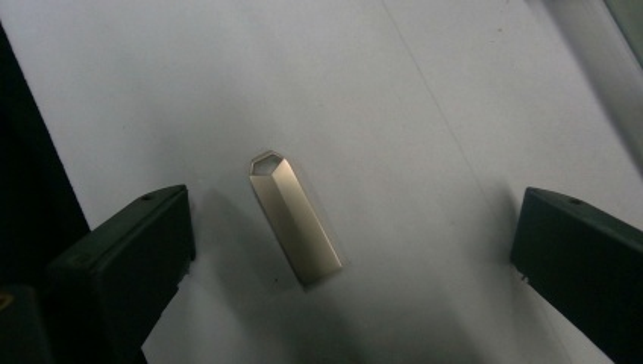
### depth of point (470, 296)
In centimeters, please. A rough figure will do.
10

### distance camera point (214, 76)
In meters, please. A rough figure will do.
0.10

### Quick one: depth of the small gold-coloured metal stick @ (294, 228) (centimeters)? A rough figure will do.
10

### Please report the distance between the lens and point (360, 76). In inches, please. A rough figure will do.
4

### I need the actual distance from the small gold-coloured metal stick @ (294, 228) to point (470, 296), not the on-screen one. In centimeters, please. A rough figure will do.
6

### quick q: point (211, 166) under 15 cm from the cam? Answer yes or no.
yes

